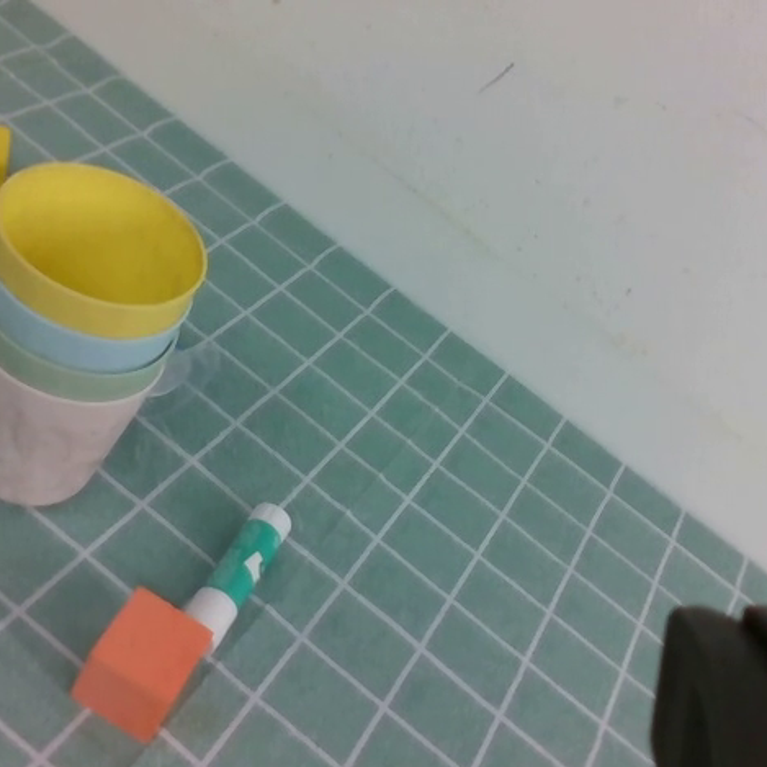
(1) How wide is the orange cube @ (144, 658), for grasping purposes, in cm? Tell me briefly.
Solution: My estimate is 3.6 centimeters.
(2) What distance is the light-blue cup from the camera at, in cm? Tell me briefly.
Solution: I'd estimate 34.3 centimeters.
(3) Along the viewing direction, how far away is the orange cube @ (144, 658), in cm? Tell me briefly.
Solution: Close to 36.7 centimeters.
